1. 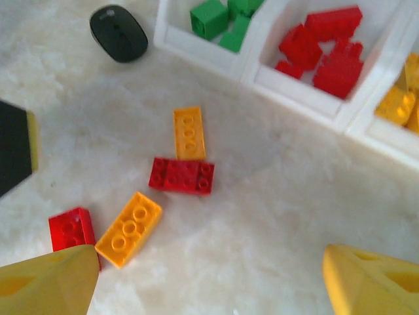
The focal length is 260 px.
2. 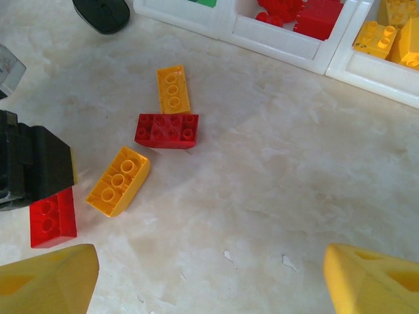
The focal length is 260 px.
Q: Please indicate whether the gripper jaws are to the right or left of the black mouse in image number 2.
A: right
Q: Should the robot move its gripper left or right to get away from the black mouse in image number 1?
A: right
